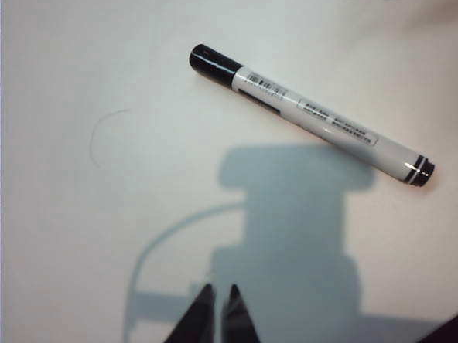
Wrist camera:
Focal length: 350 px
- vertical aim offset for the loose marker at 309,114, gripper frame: up by 0.011 metres
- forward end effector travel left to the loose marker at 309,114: 0.105 metres
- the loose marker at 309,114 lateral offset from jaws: right by 0.037 metres
